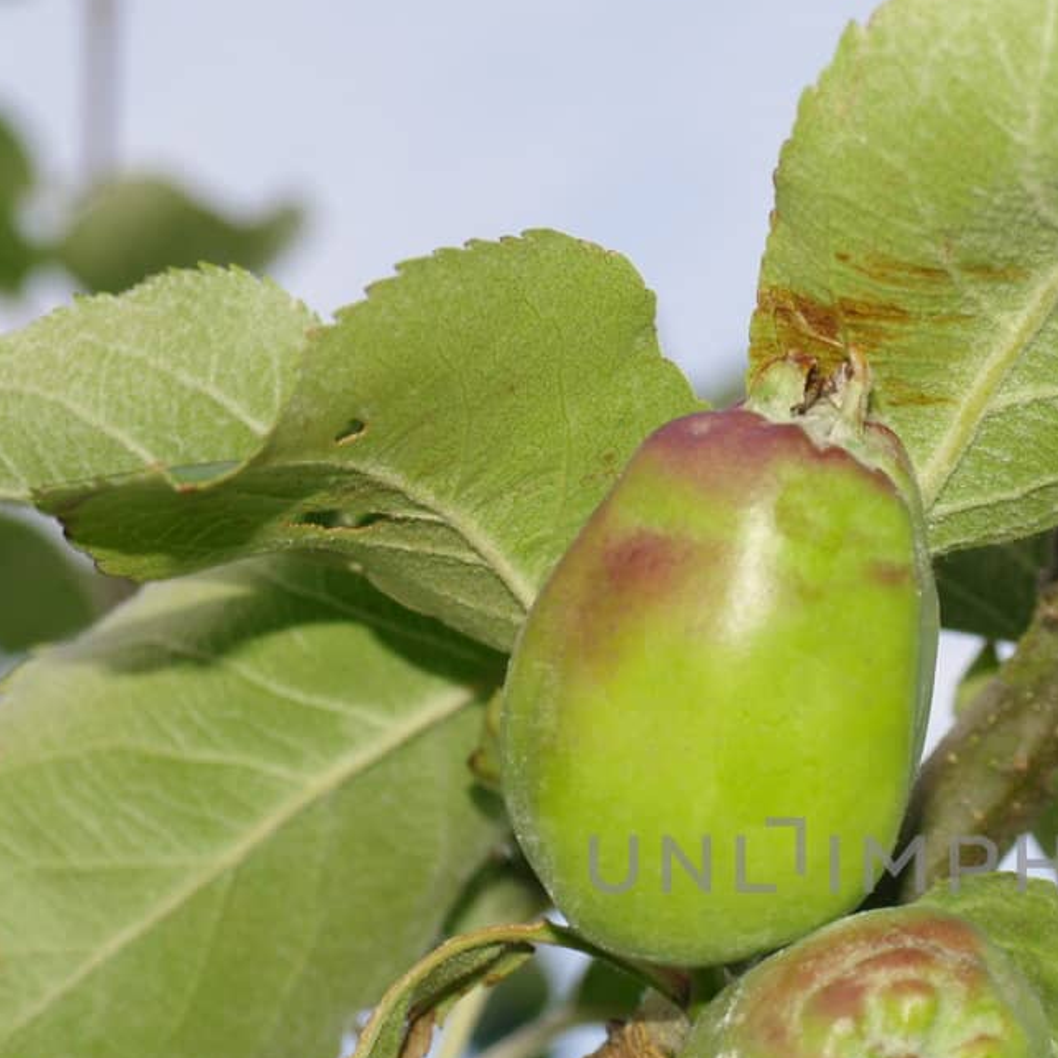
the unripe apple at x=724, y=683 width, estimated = 3 cm.
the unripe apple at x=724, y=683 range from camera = 22 cm.
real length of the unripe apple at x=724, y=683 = 4 cm.
